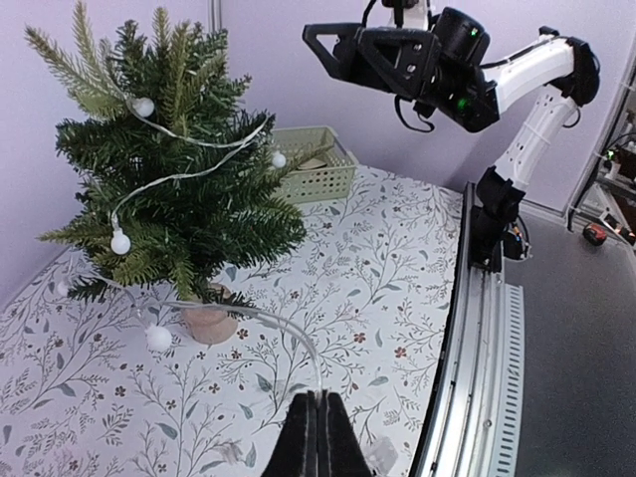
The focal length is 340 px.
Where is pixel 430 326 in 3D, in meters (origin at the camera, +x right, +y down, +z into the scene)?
(0.174, 0.136, 0.495)

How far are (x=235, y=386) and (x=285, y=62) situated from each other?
0.769 metres

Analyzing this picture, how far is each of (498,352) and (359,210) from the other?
0.389 metres

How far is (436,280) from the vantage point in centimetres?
56.5

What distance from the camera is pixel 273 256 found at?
1.072ft

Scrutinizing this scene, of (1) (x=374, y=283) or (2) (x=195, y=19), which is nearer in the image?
(1) (x=374, y=283)

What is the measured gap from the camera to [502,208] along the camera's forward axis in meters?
0.553

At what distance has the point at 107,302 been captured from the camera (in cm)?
48.4

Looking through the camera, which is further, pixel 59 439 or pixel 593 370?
pixel 593 370

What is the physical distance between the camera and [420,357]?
45.4cm

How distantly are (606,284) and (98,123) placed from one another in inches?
35.85

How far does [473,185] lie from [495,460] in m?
0.659

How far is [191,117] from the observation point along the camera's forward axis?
10.38 inches

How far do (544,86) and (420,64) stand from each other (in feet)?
1.204

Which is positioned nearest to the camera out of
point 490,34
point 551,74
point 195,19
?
point 551,74

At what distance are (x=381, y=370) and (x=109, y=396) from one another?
378 millimetres

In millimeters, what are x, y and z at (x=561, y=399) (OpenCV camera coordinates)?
(373, 247, 386)

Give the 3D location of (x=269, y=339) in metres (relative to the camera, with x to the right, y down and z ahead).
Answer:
(-0.069, 0.143, 0.466)

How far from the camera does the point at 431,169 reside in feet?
2.769

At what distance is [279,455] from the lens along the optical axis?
0.062m

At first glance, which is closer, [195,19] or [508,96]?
[508,96]

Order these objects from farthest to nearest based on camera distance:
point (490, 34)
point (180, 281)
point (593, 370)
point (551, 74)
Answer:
1. point (490, 34)
2. point (593, 370)
3. point (551, 74)
4. point (180, 281)

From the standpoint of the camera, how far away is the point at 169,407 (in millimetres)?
373
